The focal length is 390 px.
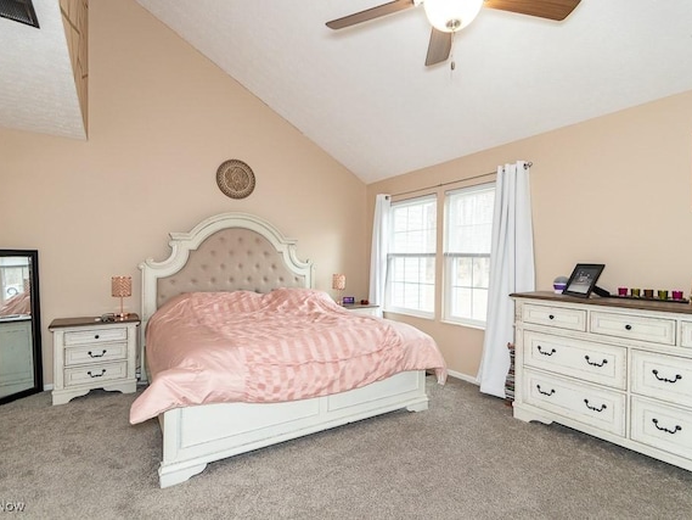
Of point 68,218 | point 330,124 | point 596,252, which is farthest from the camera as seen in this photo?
point 330,124

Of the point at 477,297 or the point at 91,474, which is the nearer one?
the point at 91,474

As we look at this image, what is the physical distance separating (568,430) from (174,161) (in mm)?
4547

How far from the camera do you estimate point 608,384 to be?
2.61 m

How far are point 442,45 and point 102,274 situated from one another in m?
3.81

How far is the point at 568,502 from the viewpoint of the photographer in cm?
207

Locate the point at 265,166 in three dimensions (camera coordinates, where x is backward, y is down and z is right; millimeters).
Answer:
(-4912, -1188, -1018)

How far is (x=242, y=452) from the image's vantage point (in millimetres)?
2486

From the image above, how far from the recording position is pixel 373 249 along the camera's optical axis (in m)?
5.39

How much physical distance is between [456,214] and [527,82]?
1610mm

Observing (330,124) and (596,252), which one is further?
(330,124)

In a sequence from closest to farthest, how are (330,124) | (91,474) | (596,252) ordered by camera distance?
(91,474) → (596,252) → (330,124)

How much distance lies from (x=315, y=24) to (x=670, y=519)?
410 cm

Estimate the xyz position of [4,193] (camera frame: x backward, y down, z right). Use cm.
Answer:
(-356, -61, -314)

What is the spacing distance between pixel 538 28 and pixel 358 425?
315 centimetres

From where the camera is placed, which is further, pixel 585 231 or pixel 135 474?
pixel 585 231

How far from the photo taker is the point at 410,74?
3.48m

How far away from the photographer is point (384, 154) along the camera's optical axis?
15.9ft

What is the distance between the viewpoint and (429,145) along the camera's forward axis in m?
4.31

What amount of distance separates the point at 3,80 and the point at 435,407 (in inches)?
162

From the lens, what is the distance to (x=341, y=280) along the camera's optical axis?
4.96 m

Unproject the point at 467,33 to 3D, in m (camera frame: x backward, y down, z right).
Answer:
(-2.88, -1.68, 0.90)

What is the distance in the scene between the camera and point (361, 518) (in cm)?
194
